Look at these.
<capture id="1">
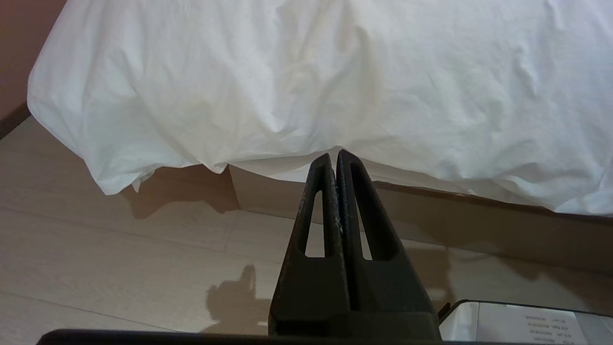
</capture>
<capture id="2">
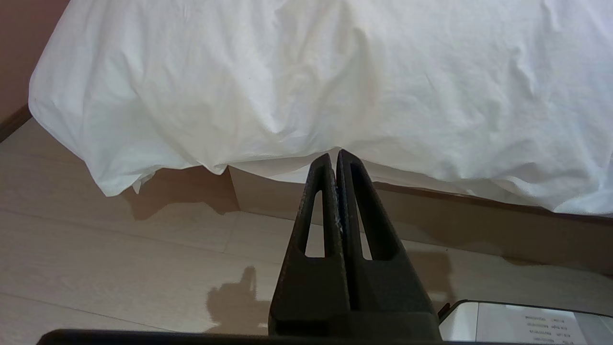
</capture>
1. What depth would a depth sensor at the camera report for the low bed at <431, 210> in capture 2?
It's about 69.9 centimetres away.
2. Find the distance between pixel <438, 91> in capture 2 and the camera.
It's 36.1 centimetres away.
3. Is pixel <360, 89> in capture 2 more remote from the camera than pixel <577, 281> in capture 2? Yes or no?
no
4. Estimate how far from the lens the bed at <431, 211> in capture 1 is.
Somewhere near 69.9 centimetres.
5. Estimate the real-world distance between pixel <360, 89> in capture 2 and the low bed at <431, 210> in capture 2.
Just about 43.2 centimetres.
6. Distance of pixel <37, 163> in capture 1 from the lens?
Roughly 95.1 centimetres from the viewpoint.
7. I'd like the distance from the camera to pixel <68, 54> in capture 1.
The camera is 45.5 centimetres from pixel <68, 54> in capture 1.
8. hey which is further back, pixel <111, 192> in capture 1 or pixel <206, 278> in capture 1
I think pixel <206, 278> in capture 1.
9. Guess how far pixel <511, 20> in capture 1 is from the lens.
Pixel <511, 20> in capture 1 sits about 33.9 centimetres away.
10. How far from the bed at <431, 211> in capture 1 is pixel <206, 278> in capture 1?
That's roughly 54.5 centimetres.
